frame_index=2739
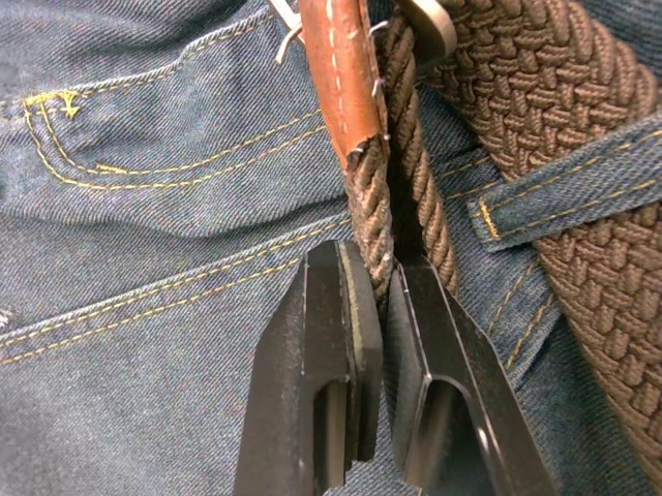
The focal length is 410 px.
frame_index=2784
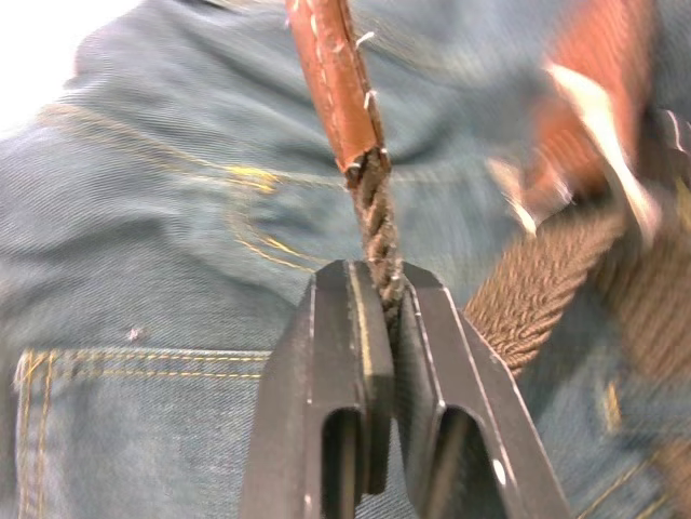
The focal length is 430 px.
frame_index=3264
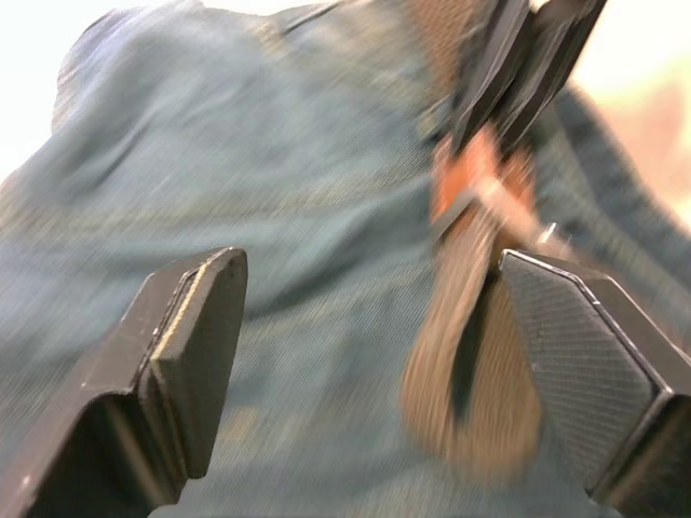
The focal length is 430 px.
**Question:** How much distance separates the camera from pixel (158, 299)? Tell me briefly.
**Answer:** The z-distance from the camera to pixel (158, 299) is 7.0 cm.

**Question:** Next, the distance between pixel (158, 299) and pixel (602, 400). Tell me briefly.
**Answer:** The distance from pixel (158, 299) to pixel (602, 400) is 7.5 cm.

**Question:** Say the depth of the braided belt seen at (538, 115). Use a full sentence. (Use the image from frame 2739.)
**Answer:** The depth of the braided belt seen at (538, 115) is 8.0 cm.

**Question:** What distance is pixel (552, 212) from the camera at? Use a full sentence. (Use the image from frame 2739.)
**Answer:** The distance between the camera and pixel (552, 212) comes out to 8.1 cm.

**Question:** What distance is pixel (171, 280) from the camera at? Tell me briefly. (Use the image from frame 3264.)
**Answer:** Pixel (171, 280) lies at roughly 7.5 cm from the camera.

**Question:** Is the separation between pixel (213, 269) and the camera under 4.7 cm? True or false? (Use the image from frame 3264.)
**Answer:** False

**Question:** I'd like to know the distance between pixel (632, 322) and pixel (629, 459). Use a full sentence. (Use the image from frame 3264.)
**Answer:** Pixel (629, 459) lies at a distance from pixel (632, 322) of about 2.1 cm.

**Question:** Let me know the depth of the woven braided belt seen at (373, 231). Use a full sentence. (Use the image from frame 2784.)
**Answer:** The woven braided belt seen at (373, 231) is at a depth of 7.8 cm.

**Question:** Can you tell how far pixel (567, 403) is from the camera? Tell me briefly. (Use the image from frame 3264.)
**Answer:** From the lens, pixel (567, 403) is about 7.9 cm away.

